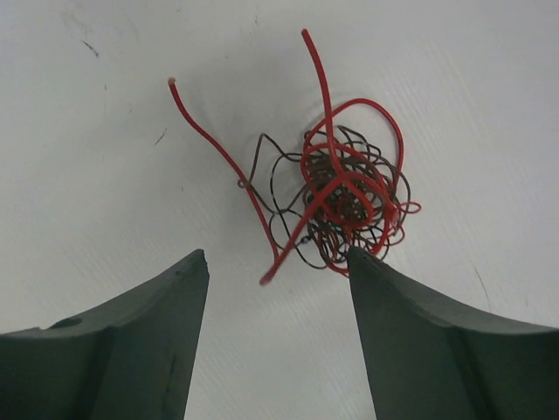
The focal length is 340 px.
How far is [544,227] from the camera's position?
241 millimetres

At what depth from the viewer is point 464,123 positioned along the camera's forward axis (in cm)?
22.5

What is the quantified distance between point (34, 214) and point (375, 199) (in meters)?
0.231

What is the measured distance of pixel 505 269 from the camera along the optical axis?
0.810ft

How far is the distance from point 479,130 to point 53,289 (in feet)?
1.039

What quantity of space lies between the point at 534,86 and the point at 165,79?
24.1cm

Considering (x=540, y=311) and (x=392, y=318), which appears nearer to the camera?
(x=392, y=318)

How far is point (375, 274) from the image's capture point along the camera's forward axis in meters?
0.108

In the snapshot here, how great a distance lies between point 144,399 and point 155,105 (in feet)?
0.617

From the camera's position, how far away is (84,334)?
61 mm

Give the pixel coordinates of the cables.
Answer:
(341, 187)

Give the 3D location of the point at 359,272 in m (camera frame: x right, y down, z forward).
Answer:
(0.029, 0.021, 0.124)

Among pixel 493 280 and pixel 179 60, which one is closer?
pixel 179 60

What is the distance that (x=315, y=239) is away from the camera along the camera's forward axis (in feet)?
0.769

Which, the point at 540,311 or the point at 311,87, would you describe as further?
the point at 540,311

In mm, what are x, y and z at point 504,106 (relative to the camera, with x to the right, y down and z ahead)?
(148, -72, 224)

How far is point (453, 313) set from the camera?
7.6 cm

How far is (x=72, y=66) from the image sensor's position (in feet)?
0.703
